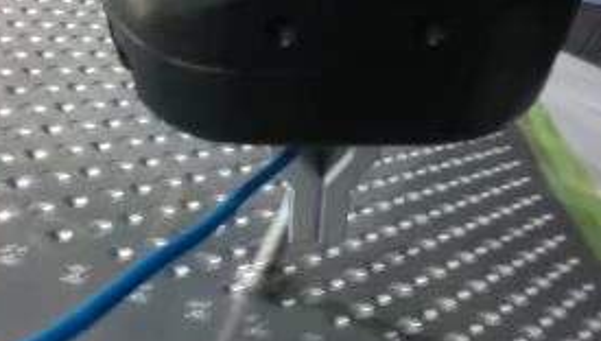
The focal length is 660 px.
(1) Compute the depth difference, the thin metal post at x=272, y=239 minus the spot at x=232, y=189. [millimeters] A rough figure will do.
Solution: That's about -53 mm.
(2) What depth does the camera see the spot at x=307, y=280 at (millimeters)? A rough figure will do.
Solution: The depth is 246 mm.
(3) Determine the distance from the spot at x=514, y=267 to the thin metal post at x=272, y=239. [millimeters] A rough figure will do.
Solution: Roughly 148 mm in a straight line.
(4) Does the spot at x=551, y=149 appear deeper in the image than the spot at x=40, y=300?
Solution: yes
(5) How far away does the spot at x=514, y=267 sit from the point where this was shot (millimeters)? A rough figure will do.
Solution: I'd say 320 mm.
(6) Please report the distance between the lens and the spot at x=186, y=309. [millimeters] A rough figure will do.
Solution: I'd say 209 mm.
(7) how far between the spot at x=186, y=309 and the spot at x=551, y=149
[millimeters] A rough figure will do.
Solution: My estimate is 358 mm.
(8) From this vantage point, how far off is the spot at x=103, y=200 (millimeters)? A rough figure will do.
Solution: The depth is 241 mm.
